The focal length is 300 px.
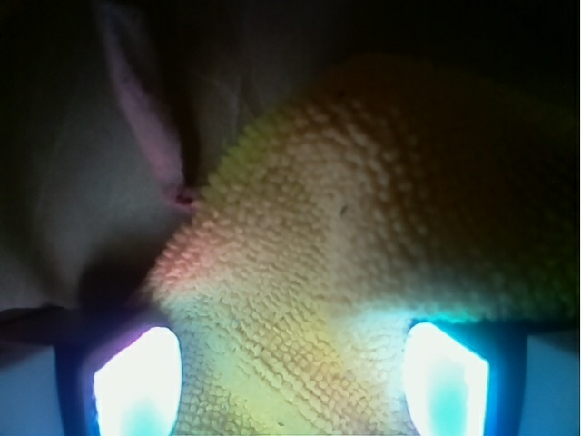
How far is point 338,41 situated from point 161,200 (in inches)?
1.61

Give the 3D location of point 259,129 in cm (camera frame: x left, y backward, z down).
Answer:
(0.3, -5.2, -1.6)

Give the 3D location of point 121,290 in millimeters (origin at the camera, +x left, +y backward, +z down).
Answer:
(32, -61, 14)

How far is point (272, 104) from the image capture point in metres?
0.050

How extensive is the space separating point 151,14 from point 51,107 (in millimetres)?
26

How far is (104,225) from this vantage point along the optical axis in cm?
5.8

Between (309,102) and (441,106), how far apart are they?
0.071 feet

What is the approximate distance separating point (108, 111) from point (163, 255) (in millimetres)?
28

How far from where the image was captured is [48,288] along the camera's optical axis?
0.062 meters

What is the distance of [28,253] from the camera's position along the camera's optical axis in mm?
61

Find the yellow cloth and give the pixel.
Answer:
(363, 236)

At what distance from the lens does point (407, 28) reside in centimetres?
4.5

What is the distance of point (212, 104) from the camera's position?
0.165 feet

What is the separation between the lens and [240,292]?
0.059 metres

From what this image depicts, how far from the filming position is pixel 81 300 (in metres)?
0.062
